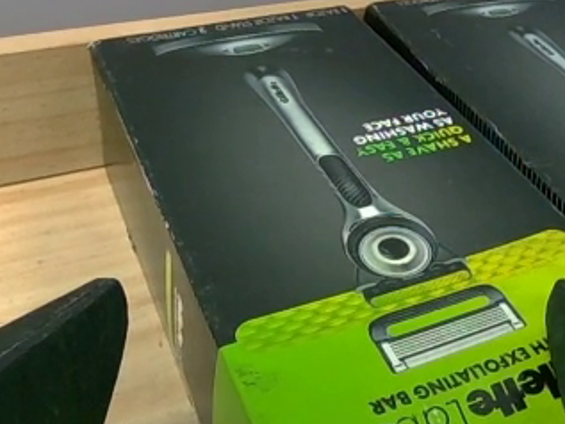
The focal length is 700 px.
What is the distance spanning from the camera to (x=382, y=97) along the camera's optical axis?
222mm

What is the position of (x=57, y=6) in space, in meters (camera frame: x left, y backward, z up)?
(0.093, -0.296, 0.085)

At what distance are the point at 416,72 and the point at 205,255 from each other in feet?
0.380

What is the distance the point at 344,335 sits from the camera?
5.86 inches

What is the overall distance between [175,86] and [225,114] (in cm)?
2.3

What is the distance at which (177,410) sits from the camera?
0.642 ft

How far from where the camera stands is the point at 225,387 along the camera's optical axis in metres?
0.148

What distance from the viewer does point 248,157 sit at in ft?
0.642

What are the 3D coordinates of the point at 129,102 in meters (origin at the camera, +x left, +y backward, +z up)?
(0.046, -0.215, 0.033)

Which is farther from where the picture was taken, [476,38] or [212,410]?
[476,38]

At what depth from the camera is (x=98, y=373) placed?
13.8 centimetres

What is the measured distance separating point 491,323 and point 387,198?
0.151ft

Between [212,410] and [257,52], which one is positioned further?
[257,52]

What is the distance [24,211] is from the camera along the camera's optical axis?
0.256 meters

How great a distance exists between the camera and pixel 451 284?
0.527ft

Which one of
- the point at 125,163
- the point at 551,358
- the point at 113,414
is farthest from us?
the point at 125,163

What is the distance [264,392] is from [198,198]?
6.1cm

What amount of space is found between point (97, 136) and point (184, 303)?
4.57 inches

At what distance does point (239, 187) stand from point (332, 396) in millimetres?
67

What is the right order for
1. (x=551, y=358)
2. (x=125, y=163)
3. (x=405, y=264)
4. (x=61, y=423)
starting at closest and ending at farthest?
1. (x=61, y=423)
2. (x=551, y=358)
3. (x=405, y=264)
4. (x=125, y=163)

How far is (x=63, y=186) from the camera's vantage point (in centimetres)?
26.6

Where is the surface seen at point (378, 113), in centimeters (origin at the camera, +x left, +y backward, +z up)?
(-3.0, -21.4, 3.0)

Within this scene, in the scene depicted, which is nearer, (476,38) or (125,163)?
(125,163)
